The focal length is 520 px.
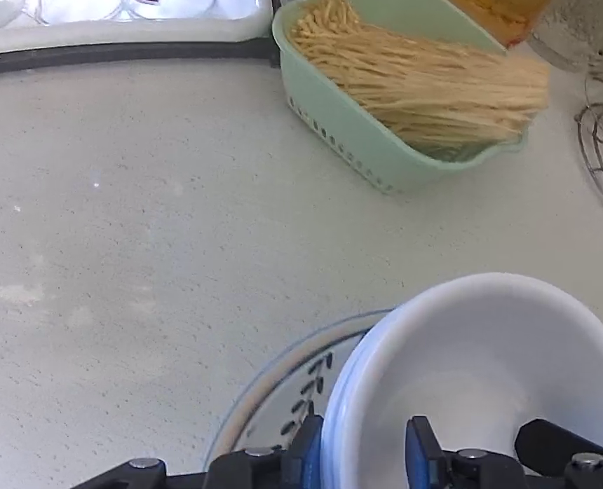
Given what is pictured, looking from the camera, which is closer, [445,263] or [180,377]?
[180,377]

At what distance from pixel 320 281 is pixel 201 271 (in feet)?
0.196

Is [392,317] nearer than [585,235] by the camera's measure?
Yes

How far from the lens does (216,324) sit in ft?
0.793

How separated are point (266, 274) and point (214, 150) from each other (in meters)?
0.078

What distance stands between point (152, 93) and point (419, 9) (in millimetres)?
176

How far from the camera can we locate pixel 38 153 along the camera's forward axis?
0.256 m

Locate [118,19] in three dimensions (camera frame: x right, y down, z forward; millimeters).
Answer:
(-115, -140, 292)

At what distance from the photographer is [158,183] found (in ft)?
0.872

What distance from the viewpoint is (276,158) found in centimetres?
29.3

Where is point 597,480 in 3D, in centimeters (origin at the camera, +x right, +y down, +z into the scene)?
(5.5, 4.3, 8.0)

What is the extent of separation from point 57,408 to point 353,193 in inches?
7.51

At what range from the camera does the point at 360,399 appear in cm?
13.1

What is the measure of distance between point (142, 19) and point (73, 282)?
166mm

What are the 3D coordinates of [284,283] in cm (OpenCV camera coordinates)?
(-0.9, 1.9, 26.0)

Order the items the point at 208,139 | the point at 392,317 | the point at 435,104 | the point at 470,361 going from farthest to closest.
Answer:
the point at 208,139 → the point at 435,104 → the point at 470,361 → the point at 392,317

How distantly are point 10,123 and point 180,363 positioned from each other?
170 mm

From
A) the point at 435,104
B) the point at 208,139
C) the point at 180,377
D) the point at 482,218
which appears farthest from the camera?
the point at 482,218

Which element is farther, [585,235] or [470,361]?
[585,235]

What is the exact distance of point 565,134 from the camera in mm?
380

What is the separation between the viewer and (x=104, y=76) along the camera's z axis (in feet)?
0.952

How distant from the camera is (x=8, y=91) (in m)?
0.271

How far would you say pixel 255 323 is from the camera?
247mm
